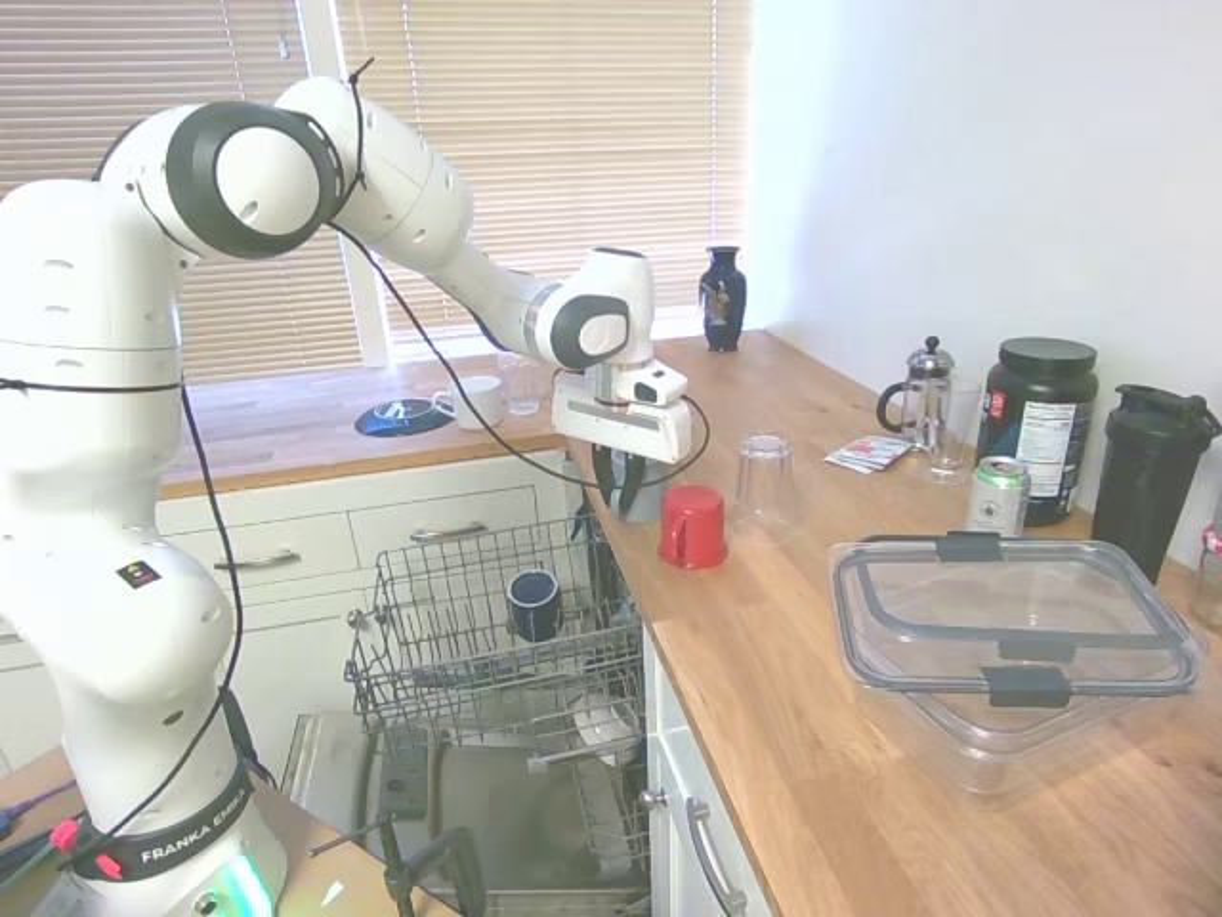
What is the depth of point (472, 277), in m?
0.84
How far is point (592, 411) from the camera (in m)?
0.98
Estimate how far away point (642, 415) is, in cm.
93.6
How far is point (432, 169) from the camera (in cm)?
64.2
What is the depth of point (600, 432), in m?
0.98
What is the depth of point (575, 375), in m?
0.99
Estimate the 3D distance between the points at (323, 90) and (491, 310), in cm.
32.9
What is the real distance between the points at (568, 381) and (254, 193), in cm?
53.9
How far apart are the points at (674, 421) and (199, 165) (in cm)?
56.8
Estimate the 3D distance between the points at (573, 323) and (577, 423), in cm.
21.2
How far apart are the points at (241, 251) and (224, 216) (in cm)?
2.9
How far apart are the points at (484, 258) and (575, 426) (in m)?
0.26
